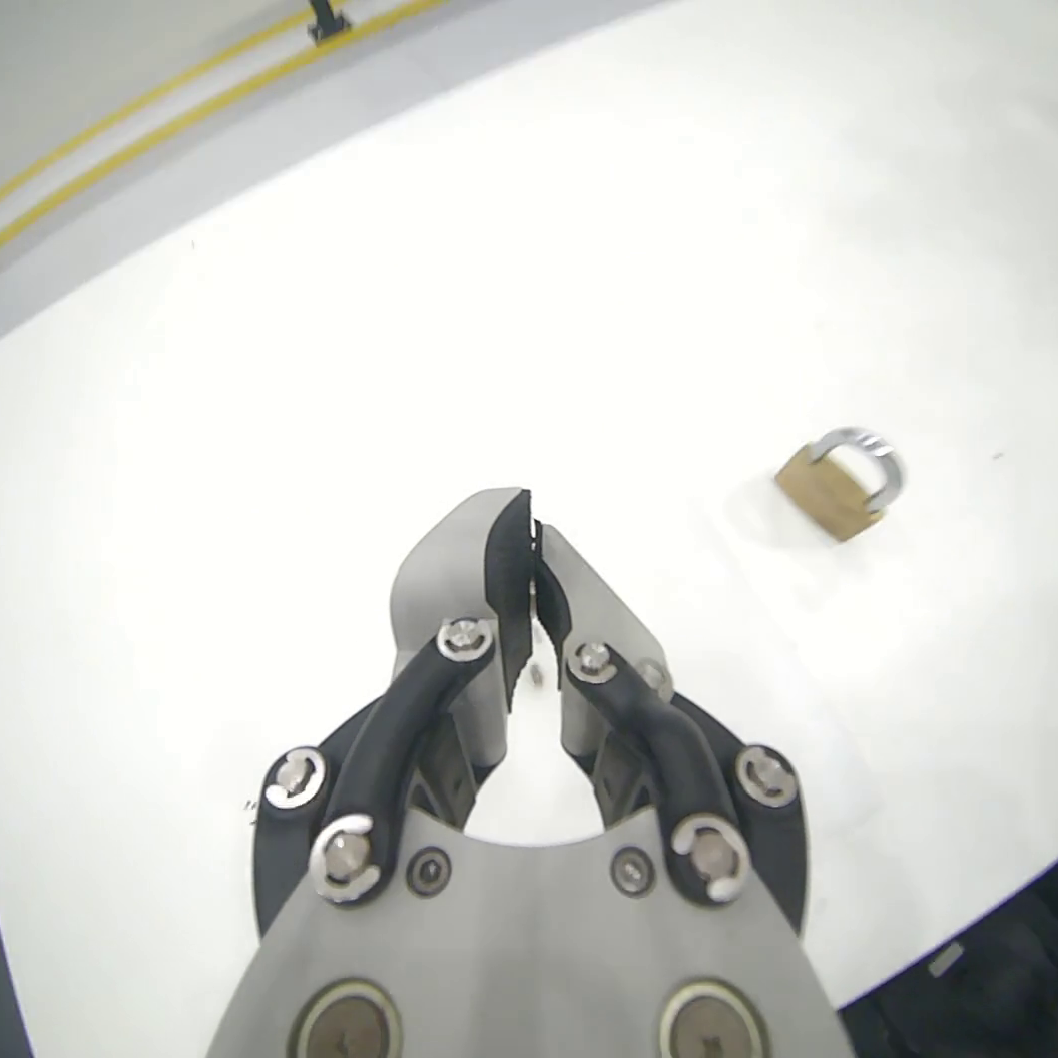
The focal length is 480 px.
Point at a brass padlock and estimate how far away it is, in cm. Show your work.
Pixel: (820, 486)
Opposite edges: (811, 445), (884, 512)
Apparent size = sqrt((884 - 811)**2 + (512 - 445)**2) = 99 px
Real size ~ 4.0 cm
Distance = focal length * real size / apparent size = 480 * 4.0 / 99 = 19.4 cm
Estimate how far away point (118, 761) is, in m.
0.23
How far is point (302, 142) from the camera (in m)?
1.24
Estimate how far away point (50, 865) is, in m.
0.22
